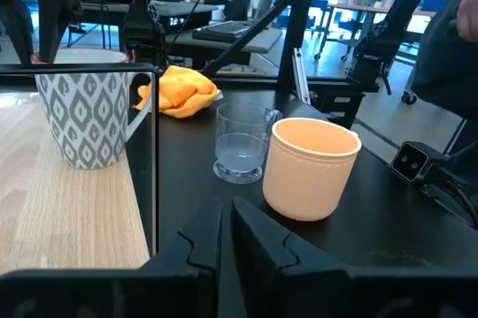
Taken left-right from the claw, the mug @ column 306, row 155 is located 9 cm to the right.
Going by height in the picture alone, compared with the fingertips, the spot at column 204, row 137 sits higher.
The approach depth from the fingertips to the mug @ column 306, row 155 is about 15 cm.
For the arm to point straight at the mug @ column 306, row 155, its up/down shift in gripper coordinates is 3 cm down.
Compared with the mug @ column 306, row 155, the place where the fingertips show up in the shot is lower.
